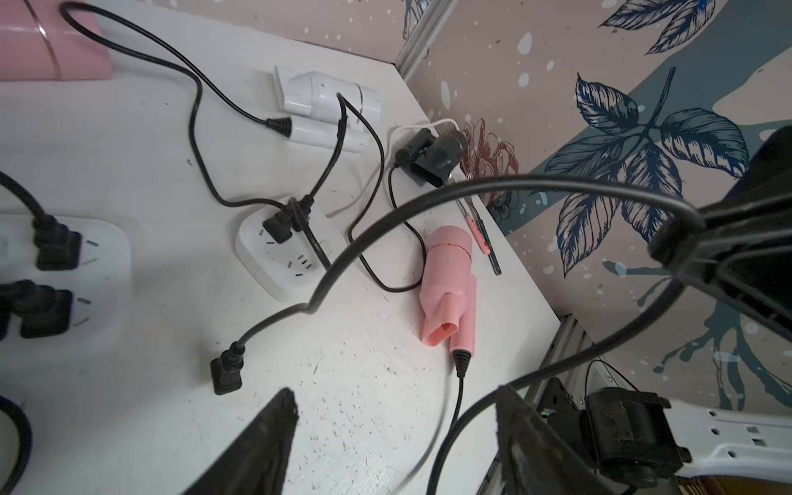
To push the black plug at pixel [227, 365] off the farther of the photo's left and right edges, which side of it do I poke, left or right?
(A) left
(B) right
A
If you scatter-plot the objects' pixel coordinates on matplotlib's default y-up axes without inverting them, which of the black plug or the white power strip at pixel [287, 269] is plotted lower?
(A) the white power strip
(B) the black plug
A
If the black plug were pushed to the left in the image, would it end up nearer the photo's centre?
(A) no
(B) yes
A
